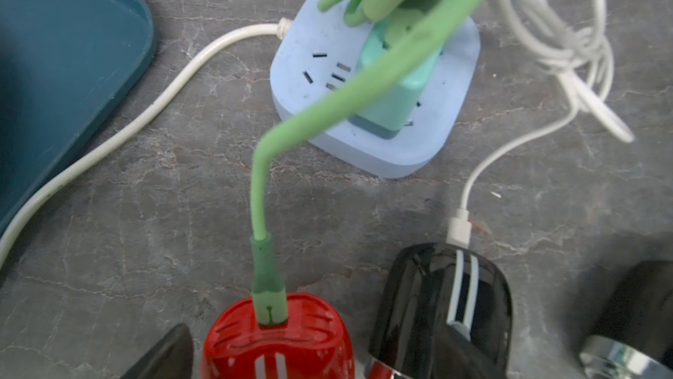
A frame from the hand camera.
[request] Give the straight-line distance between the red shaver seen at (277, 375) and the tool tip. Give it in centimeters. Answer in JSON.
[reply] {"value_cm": 1.7}
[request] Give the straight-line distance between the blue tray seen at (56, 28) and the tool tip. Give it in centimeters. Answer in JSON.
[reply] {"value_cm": 23.1}
